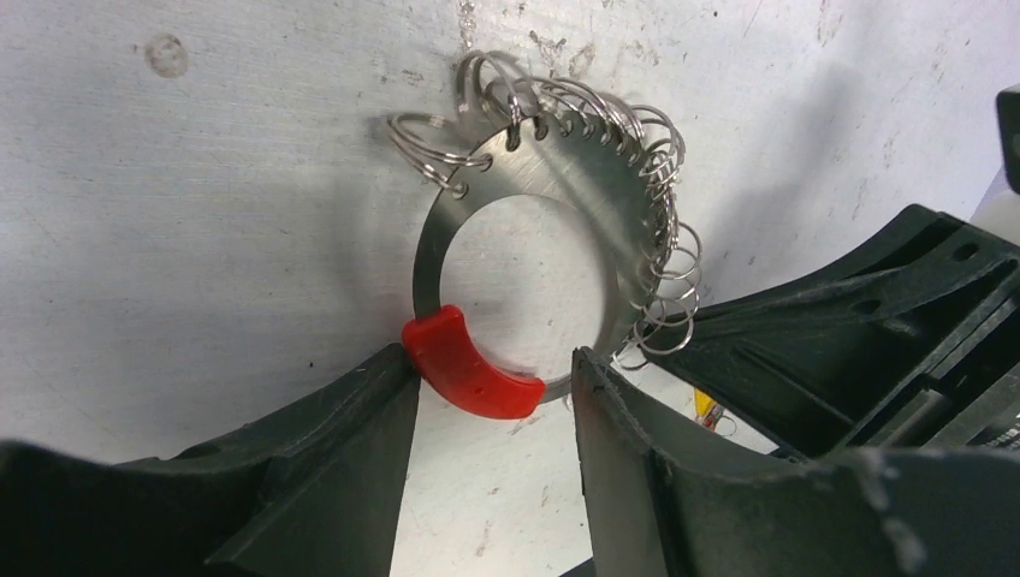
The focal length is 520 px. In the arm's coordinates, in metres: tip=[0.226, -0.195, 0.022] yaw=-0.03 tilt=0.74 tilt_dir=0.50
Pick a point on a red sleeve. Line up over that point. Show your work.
Red sleeve: at (469, 376)
Going straight down, the gripper lands at: (471, 339)
Gap right in the picture ≈ -0.002 m
Gap up in the picture ≈ -0.014 m
Picture right, in the arm's axes = (cos(yaw), sin(yaw)) = (cos(-0.03), sin(-0.03)) = (1.000, -0.030)
Picture up, in the arm's axes = (-sin(yaw), cos(yaw)) = (0.030, 1.000)
Move = gap right × picture right + gap up × picture up = -0.002 × (1.000, -0.030) + (-0.014) × (0.030, 1.000) = (-0.002, -0.014) m
Goal = tip + move = (0.226, -0.195) + (-0.002, -0.014) = (0.224, -0.209) m
Length of the move = √((-0.002)² + (-0.014)²) = 0.014 m
Lined up before moving (within 0.02 m)? 0.014 < 0.02, so yes
